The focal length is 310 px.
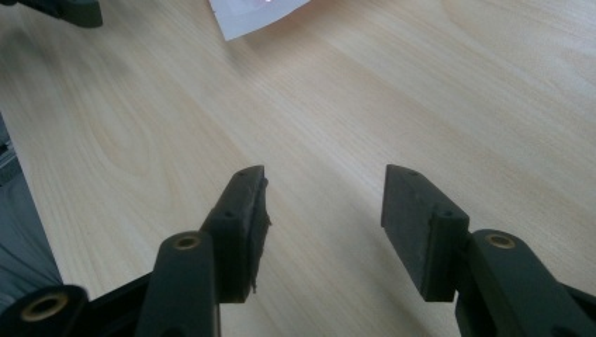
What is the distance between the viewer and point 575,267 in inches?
4.52

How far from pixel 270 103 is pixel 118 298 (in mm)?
134

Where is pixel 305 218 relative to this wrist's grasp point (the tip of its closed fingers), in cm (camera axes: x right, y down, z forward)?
(-0.5, 1.7, 3.1)

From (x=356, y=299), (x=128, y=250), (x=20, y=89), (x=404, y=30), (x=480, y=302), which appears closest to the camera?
(x=480, y=302)

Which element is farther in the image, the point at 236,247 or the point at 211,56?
the point at 211,56

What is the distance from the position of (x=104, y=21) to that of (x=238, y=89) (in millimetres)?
150

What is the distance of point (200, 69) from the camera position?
0.654 feet

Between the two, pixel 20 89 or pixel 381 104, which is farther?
pixel 20 89

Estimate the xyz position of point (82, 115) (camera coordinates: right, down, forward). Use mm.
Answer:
(-144, -35, 203)

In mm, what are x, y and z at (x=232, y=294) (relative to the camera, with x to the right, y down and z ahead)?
(-16, 30, 73)

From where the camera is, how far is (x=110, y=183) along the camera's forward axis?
0.175 m

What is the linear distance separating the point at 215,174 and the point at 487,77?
0.150 m

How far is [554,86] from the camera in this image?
0.481ft

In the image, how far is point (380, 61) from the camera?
17.3 centimetres

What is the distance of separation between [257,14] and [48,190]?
166 millimetres

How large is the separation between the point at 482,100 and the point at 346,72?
0.071 m

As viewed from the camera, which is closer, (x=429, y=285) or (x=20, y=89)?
(x=429, y=285)

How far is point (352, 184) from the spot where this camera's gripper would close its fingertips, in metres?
0.038

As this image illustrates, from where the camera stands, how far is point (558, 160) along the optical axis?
132 mm

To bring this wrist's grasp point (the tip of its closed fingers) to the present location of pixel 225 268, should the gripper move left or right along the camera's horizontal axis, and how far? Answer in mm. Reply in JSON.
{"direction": "left", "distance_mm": 26}

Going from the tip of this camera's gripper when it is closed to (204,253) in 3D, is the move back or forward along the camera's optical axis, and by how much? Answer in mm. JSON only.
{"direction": "back", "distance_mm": 49}

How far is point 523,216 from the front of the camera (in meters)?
0.125

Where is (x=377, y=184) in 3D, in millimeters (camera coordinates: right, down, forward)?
(38, 8, 144)

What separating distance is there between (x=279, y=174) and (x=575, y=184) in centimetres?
12.9

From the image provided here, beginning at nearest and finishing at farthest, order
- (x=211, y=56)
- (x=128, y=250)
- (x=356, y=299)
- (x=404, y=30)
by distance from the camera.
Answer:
(x=356, y=299) < (x=128, y=250) < (x=404, y=30) < (x=211, y=56)

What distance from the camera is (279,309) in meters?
0.129

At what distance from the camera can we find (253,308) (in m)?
0.132
